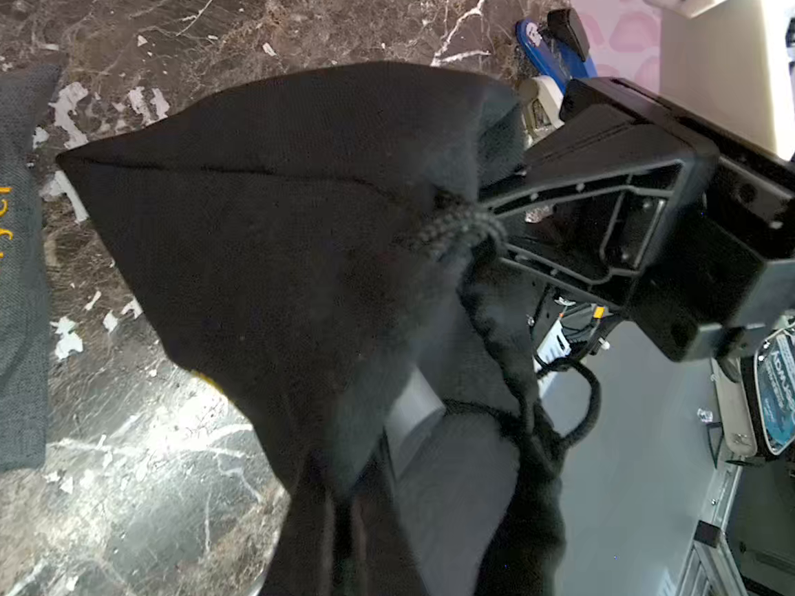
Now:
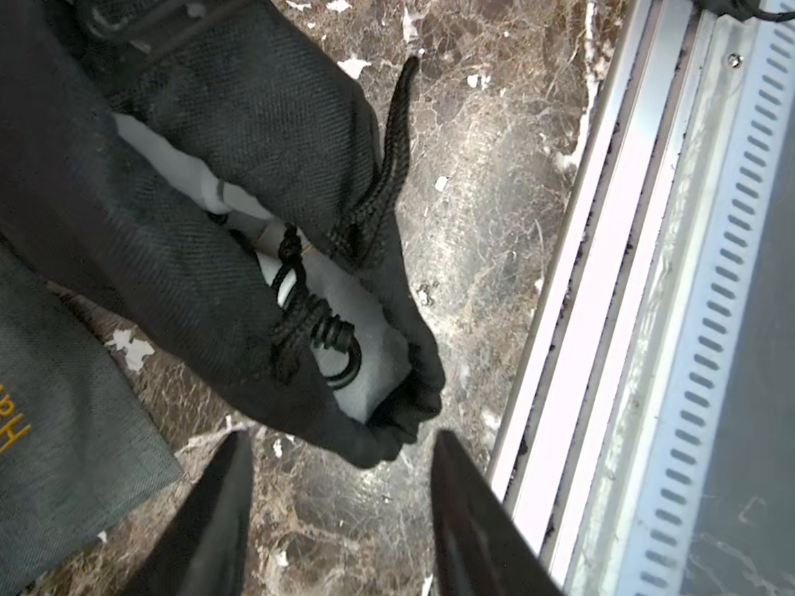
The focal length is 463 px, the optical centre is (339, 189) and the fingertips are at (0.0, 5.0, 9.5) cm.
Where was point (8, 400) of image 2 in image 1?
out of view
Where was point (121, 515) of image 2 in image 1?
out of view
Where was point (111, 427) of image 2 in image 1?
[16, 394]
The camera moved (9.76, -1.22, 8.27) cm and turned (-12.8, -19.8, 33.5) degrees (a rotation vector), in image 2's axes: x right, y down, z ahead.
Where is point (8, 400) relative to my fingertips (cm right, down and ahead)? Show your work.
Same point in image 1: out of view, so can't triangulate
Estimated depth ≈ 19.3 cm
Right of the camera ≈ -13.8 cm
Down from the camera ≈ 8.2 cm
From the fingertips = (right, down, depth) - fingertips = (-13.8, 8.2, 19.3) - (0.0, 5.0, 9.5) = (-13.8, 3.2, 9.8) cm
Is that point where the fingertips would close? no
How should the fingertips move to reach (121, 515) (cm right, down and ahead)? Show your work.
Same point in image 1: out of view, so can't triangulate
Estimated depth ≈ 22.2 cm
Right of the camera ≈ -10.5 cm
Down from the camera ≈ 14.7 cm
From the fingertips = (right, down, depth) - fingertips = (-10.5, 14.7, 22.2) - (0.0, 5.0, 9.5) = (-10.5, 9.7, 12.7) cm
Is that point where the fingertips would close? no
